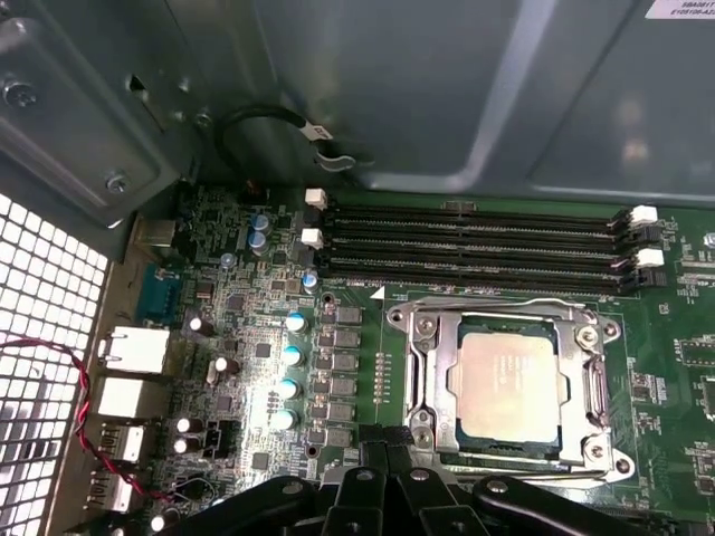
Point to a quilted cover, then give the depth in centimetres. I don't see any quilted cover in this image.
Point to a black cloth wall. I can't tell, because I don't see any black cloth wall.
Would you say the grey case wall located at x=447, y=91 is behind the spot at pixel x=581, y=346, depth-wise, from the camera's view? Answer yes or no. no
